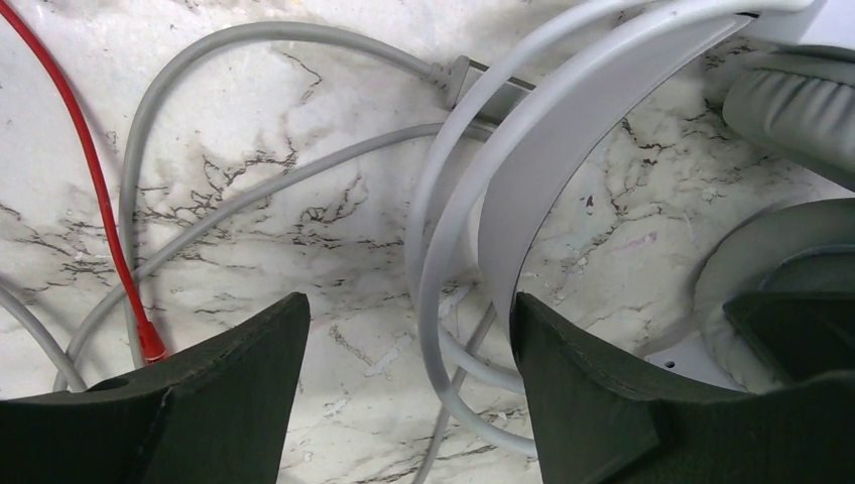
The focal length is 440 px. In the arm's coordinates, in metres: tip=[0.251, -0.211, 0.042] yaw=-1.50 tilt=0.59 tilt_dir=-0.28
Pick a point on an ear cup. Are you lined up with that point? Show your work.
Ear cup: pixel (803, 227)
Going straight down, the gripper lands at: (395, 269)
Offset right in the image ≈ 0.172 m
Offset up in the image ≈ 0.014 m
Image right, in the arm's axes = (cos(yaw), sin(yaw)) = (cos(-1.50), sin(-1.50)) = (0.071, -0.997)
Image up, in the arm's axes = (-sin(yaw), cos(yaw)) = (0.997, 0.071)
Move = offset right × image right + offset up × image up = 0.172 × (0.071, -0.997) + 0.014 × (0.997, 0.071) = (0.026, -0.170) m
New position = tip + move = (0.251, -0.211) + (0.026, -0.170) = (0.277, -0.381) m
Length of the move = √(0.026² + (-0.170)²) = 0.172 m
Lined up (within 0.02 m)? 0.172 ≥ 0.02, so no
